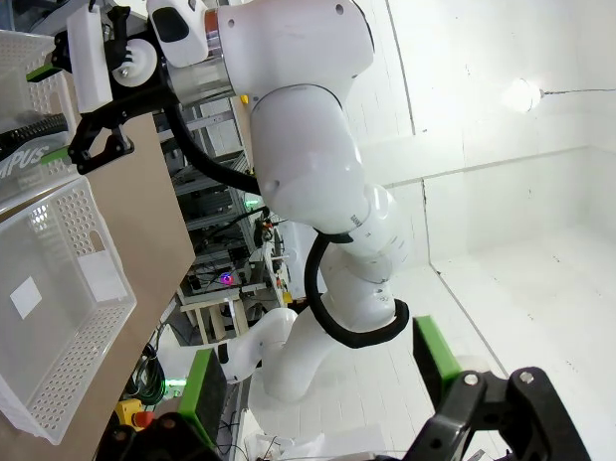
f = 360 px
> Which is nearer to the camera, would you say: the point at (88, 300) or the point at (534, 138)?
The point at (88, 300) is nearer.
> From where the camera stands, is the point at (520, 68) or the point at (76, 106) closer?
I'd say the point at (76, 106).
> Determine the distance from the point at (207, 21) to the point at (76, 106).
Around 16.9 inches.
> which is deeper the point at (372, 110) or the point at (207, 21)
The point at (372, 110) sits farther back.
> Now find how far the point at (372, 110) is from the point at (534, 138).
My estimate is 83.7 inches.
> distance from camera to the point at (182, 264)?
Approximately 35.4 inches.
